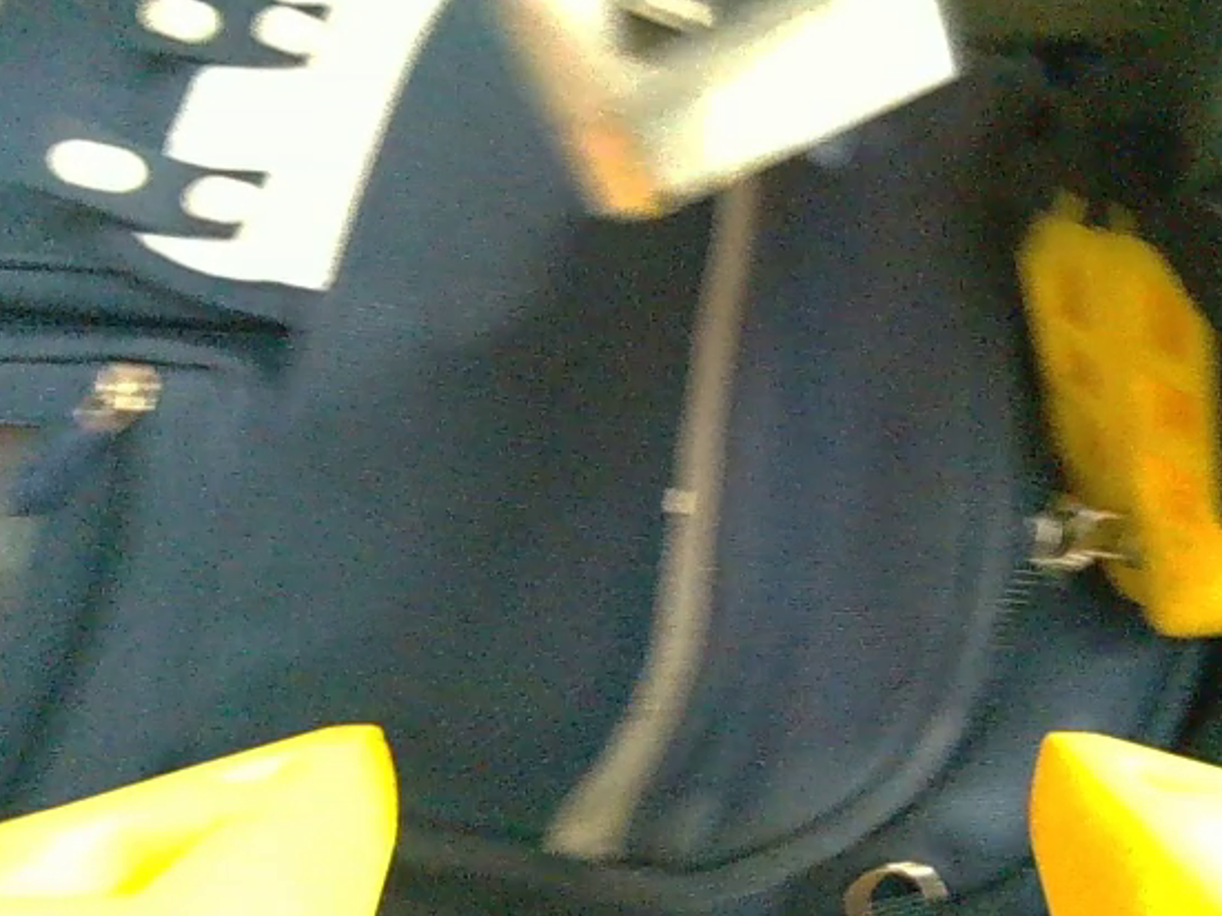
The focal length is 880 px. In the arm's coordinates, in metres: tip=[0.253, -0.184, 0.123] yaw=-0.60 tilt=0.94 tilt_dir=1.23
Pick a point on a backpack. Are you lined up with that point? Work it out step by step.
Backpack: pixel (642, 515)
Where the gripper would land if lowered vertically: (801, 802)
Offset right in the image ~ -0.029 m
Offset up in the image ~ 0.052 m
Image right, in the arm's axes = (cos(yaw), sin(yaw)) = (cos(-0.60), sin(-0.60)) = (0.825, -0.565)
Image up, in the arm's axes = (-sin(yaw), cos(yaw)) = (0.565, 0.825)
Move = offset right * image right + offset up * image up = -0.029 * (0.825, -0.565) + 0.052 * (0.565, 0.825) = (0.005, 0.059) m
New position = tip + move = (0.253, -0.184) + (0.005, 0.059) = (0.258, -0.125) m
Distance to move = sqrt(0.005**2 + 0.059**2) = 0.059 m
Lined up (within 0.02 m)? 0.059 >= 0.02, so no
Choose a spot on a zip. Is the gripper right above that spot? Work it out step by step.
Zip: pixel (123, 393)
Where the gripper would land if lowered vertically: (801, 802)
Offset right in the image ~ -0.169 m
Offset up in the image ~ 0.098 m
Image right, in the arm's axes = (cos(yaw), sin(yaw)) = (cos(-0.60), sin(-0.60)) = (0.825, -0.565)
Image up, in the arm's axes = (-sin(yaw), cos(yaw)) = (0.565, 0.825)
Move = offset right * image right + offset up * image up = -0.169 * (0.825, -0.565) + 0.098 * (0.565, 0.825) = (-0.084, 0.176) m
New position = tip + move = (0.253, -0.184) + (-0.084, 0.176) = (0.169, -0.008) m
Distance to move = sqrt((-0.084)**2 + 0.176**2) = 0.195 m
Lined up (within 0.02 m)? 0.195 >= 0.02, so no
